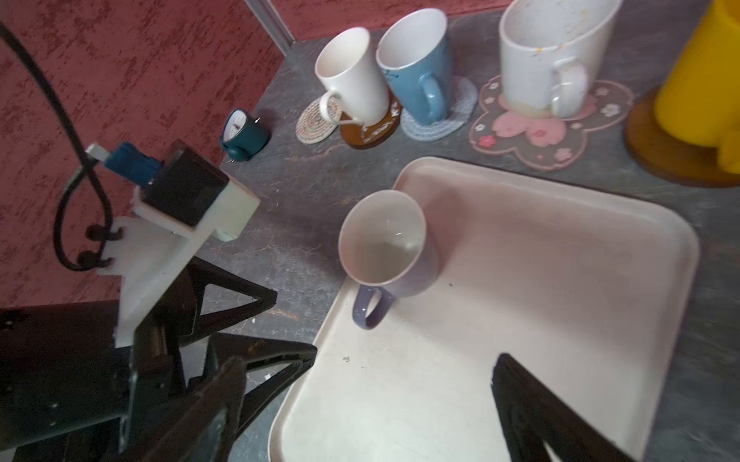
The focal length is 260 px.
Of the spot at (x=391, y=86) and the spot at (x=567, y=198), nearest the camera position is the spot at (x=567, y=198).
From the lens, the spot at (x=332, y=178) is about 42.5 centimetres away.
Relative to the camera, the spot at (x=286, y=396) sits at a depth of 30.1 centimetres.
In camera coordinates, the spot at (x=363, y=145) has a depth of 40.8 centimetres.
Given the spot at (x=620, y=390) and the spot at (x=607, y=77), the farther one from the lens is the spot at (x=607, y=77).
The distance from the spot at (x=607, y=77) to the spot at (x=363, y=145) is 30.0 centimetres.
Taking depth into account, the spot at (x=567, y=198) and the spot at (x=286, y=396) are 36.3 centimetres apart.
